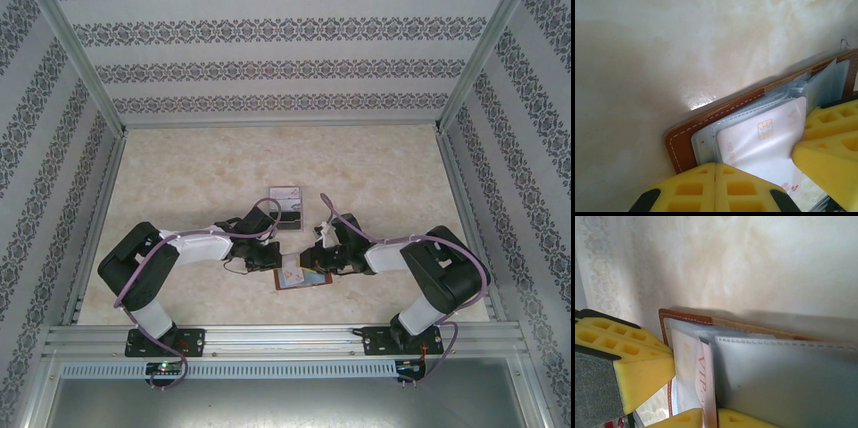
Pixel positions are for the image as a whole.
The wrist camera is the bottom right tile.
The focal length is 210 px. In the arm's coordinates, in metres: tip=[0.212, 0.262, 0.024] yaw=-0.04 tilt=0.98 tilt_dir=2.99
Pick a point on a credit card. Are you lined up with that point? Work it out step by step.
Credit card: pixel (705, 369)
Going straight down, the gripper lands at: (710, 418)
Offset right in the picture ≈ -0.006 m
Offset up in the picture ≈ 0.021 m
Picture right, in the arm's axes = (cos(yaw), sin(yaw)) = (cos(-0.04), sin(-0.04)) = (0.999, -0.040)
Picture up, in the arm's axes = (-sin(yaw), cos(yaw)) = (0.040, 0.999)
Move = offset right * picture right + offset up * picture up = -0.006 * (0.999, -0.040) + 0.021 * (0.040, 0.999) = (-0.005, 0.021) m
New position = tip + move = (0.212, 0.262) + (-0.005, 0.021) = (0.207, 0.283) m
Length of the move = sqrt((-0.005)^2 + 0.021^2) = 0.022 m
Lined up (within 0.02 m)? 0.022 >= 0.02, so no
